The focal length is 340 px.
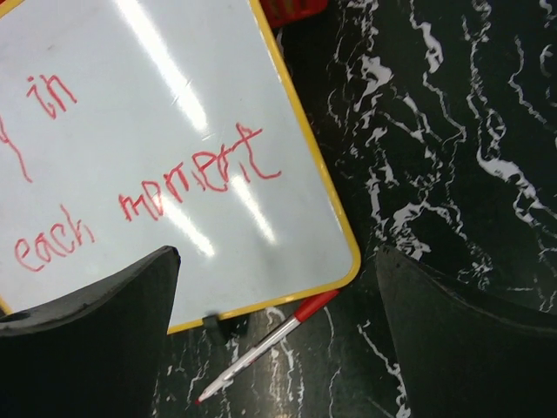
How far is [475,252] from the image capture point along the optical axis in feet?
0.875

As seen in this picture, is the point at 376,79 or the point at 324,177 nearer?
the point at 324,177

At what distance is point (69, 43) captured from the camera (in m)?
0.232

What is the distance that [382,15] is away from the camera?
1.089 feet

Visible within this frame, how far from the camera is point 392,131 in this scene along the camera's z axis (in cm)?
30.7

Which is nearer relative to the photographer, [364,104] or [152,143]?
[152,143]

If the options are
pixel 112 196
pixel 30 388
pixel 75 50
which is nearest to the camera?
pixel 30 388

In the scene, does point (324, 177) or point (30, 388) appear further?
point (324, 177)

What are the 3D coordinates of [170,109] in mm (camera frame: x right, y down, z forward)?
(-78, -72, 238)

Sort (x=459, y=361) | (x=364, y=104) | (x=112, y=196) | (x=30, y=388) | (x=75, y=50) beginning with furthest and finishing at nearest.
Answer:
1. (x=364, y=104)
2. (x=112, y=196)
3. (x=75, y=50)
4. (x=459, y=361)
5. (x=30, y=388)

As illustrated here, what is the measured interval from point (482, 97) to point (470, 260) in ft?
0.456

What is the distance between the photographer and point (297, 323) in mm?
297

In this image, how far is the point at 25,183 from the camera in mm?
280

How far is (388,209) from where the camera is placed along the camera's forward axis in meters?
0.296

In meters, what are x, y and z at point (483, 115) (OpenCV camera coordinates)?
(0.169, -0.082, 0.283)

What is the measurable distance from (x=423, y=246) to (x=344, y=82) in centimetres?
17.3

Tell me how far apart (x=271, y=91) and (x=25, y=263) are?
10.96 inches

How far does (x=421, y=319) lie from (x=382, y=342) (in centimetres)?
19.2

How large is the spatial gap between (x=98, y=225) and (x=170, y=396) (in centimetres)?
18.2

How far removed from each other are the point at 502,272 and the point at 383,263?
175mm

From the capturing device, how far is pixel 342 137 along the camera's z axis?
0.322m

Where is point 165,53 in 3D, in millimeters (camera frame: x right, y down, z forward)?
(-77, -105, 224)

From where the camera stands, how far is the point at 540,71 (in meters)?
0.275
